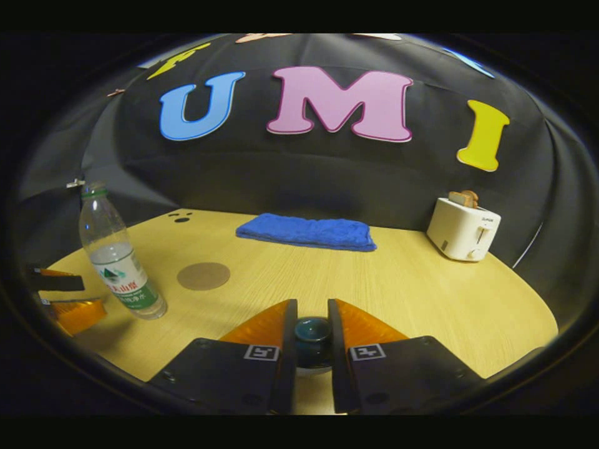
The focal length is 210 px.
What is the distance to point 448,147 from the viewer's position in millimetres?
437

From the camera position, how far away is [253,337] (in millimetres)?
85

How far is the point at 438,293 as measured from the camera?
0.983ft

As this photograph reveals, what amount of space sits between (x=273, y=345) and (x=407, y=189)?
618 mm

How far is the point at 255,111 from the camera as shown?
483mm

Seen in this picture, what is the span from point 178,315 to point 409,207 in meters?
0.68

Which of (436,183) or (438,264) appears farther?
(436,183)

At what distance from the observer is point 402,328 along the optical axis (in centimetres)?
22.6

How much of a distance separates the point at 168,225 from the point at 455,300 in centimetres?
79.7

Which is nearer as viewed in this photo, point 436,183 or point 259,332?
point 259,332

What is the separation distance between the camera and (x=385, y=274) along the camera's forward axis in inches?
15.02

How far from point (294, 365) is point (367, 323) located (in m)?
0.05

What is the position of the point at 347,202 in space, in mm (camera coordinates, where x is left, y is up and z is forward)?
(-149, 77, 611)

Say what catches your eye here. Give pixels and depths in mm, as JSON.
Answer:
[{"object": "teacup lid", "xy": [312, 333], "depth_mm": 102}, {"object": "light wooden tabletop", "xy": [410, 280], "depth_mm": 351}, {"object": "flat round brown disc", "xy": [204, 275], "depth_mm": 336}, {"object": "folded blue towel", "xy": [307, 231], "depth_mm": 545}]

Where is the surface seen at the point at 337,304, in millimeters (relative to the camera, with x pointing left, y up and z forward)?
(-27, -65, 130)

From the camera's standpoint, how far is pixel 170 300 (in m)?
0.25

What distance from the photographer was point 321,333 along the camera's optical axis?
0.10 meters

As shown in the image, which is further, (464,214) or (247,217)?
(247,217)
